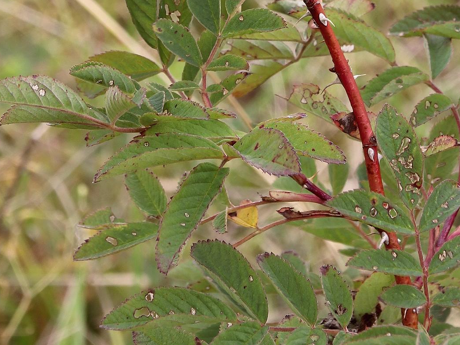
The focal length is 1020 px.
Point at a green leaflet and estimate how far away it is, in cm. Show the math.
Position in the image: (167, 308)
Opposite edges: (106, 315), (227, 306)
Span in pixels = √((227 - 106)² + (315 - 306)²) = 121 px
Physical span ≈ 4.0 cm
Depth = focal length × physical span / span in pixels = 1020 × 4.0 / 121 = 33.7 cm
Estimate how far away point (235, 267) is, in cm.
33.3
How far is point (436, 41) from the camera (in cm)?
39.1
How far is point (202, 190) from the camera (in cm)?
32.2
